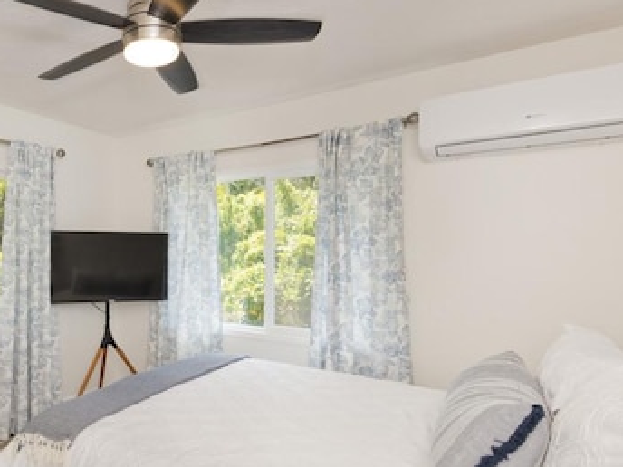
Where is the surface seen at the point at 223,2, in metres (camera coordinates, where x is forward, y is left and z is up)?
(2.14, 0.41, 1.01)

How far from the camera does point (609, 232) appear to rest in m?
2.57

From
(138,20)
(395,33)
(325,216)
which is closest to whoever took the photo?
(138,20)

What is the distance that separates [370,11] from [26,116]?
271cm

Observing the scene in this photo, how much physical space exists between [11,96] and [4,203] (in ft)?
2.49

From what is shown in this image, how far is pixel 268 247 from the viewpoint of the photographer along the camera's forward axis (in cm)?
355

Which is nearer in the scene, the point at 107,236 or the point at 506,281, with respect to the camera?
the point at 506,281

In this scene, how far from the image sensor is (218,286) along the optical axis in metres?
3.54

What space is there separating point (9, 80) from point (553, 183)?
130 inches

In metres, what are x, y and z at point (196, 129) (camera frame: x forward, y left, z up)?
(3.83, 0.98, 0.84)

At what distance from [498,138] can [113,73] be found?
225 centimetres

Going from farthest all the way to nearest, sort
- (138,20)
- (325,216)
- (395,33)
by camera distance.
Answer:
1. (325,216)
2. (395,33)
3. (138,20)

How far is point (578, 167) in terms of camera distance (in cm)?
265

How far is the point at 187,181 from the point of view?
3682mm

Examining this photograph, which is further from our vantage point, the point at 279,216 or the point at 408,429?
the point at 279,216

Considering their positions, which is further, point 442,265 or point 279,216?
point 279,216

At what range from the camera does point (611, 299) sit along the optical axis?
254cm

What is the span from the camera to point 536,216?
8.89ft

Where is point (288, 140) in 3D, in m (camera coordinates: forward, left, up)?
(3.39, 0.19, 0.65)

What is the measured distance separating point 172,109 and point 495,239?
243 cm

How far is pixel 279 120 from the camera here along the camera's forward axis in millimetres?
3475

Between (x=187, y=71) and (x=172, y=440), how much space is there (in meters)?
1.60

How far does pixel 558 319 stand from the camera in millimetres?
2619
